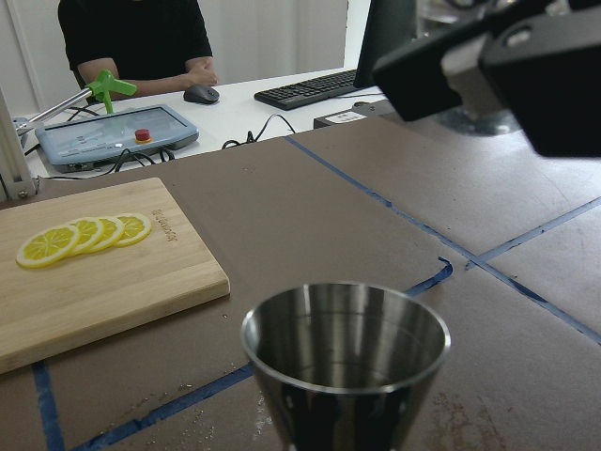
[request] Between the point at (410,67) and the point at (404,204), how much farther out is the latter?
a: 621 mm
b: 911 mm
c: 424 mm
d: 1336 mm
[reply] c
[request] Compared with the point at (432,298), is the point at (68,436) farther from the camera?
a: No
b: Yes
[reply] a
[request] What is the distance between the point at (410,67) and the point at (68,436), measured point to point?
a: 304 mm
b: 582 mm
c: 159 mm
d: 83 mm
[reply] a
